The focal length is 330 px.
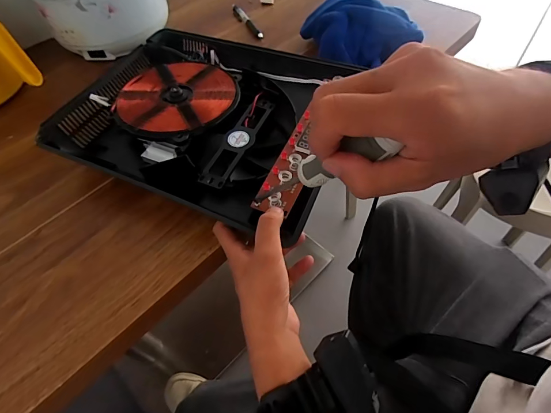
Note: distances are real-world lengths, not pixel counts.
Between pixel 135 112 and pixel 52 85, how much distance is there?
24.5 cm

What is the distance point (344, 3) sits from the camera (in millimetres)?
503

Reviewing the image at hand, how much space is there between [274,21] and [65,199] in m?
0.500

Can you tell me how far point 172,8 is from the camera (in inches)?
27.47

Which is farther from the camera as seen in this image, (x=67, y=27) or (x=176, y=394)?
(x=176, y=394)

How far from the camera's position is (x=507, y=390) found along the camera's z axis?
1.154ft

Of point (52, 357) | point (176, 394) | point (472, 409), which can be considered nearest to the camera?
point (52, 357)

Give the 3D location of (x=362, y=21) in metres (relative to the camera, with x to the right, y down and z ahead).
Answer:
(0.128, -0.273, 0.491)

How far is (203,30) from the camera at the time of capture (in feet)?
2.169

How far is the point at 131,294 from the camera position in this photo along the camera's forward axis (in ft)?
1.072

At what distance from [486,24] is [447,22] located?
679 millimetres

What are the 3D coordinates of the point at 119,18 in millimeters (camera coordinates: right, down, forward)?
(-253, -305, 539)

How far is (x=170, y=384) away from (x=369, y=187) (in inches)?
34.83

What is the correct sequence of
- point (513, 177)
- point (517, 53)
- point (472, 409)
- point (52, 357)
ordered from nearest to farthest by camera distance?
point (513, 177)
point (52, 357)
point (472, 409)
point (517, 53)

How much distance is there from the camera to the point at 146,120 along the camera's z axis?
0.402 m

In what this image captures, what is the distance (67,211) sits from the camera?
1.290 ft

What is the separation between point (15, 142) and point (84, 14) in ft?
0.738

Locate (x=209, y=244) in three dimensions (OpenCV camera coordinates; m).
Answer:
(-0.070, 0.040, 0.353)

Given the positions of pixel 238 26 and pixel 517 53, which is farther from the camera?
pixel 517 53

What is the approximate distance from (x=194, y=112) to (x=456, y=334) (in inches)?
17.52

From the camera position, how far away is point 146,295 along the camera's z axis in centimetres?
32.4

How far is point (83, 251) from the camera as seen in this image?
1.182ft

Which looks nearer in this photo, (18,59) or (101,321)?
(101,321)
